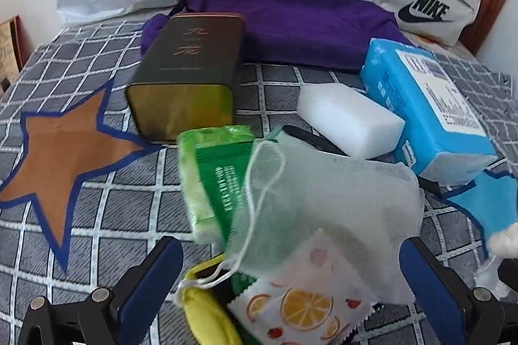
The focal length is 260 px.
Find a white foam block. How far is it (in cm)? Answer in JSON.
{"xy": [366, 130], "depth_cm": 17.7}
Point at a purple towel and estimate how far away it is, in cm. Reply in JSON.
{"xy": [292, 24], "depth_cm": 34.5}
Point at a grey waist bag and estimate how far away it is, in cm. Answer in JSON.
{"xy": [429, 4], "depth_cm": 39.4}
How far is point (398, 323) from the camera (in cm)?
14.6
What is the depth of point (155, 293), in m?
0.079
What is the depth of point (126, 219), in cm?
15.1
